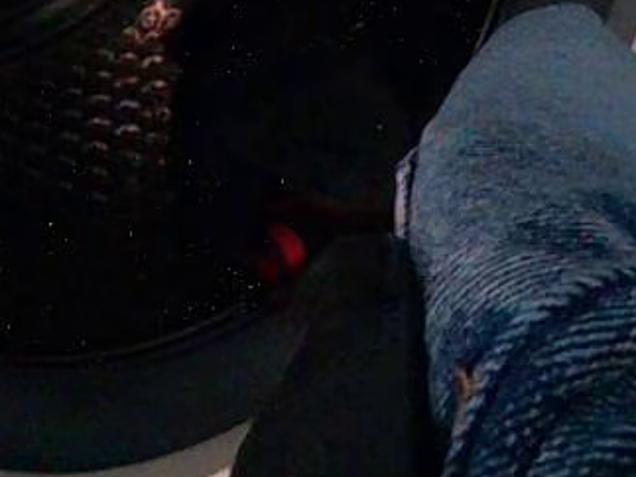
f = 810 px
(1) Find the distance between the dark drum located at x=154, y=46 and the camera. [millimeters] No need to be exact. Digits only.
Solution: 663
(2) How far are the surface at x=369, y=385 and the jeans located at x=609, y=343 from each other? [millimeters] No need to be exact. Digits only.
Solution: 19
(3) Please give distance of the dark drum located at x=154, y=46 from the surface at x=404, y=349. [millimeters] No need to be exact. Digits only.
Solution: 635
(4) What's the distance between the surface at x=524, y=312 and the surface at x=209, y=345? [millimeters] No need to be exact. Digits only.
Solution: 372
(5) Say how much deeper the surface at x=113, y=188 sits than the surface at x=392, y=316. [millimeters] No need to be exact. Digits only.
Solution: 516
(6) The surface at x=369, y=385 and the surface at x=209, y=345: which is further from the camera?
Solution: surface at x=209, y=345
